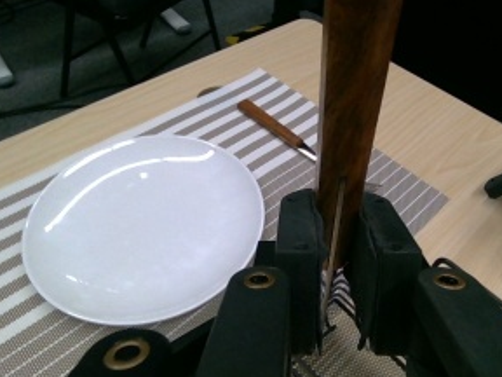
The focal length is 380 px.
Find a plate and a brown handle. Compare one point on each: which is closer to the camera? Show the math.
Plate: at (142, 226), depth ≈ 33.9 cm
Brown handle: at (354, 91), depth ≈ 6.9 cm
Depths: 6.9 < 33.9
Closer: brown handle
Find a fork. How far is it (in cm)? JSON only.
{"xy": [276, 130], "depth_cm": 42.7}
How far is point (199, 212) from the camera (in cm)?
35.3
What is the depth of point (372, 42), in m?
0.062
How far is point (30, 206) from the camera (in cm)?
34.7
